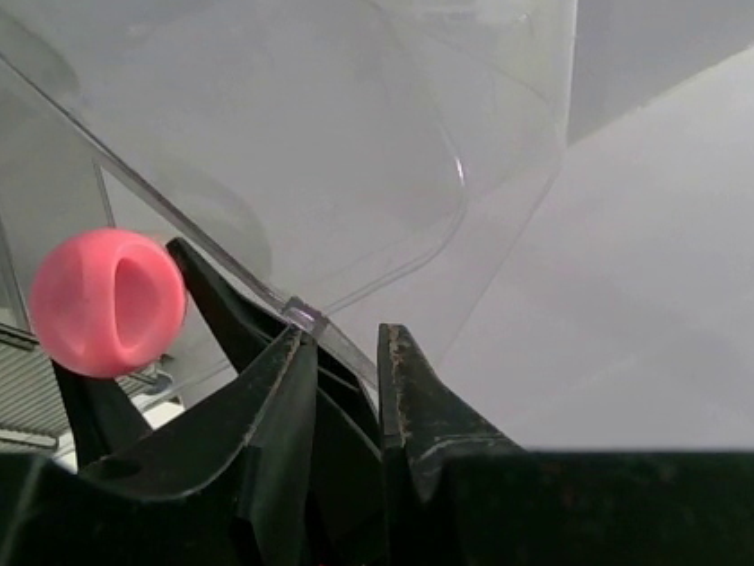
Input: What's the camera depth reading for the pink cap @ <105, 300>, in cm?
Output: 19.9
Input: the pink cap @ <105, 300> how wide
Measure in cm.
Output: 4.4
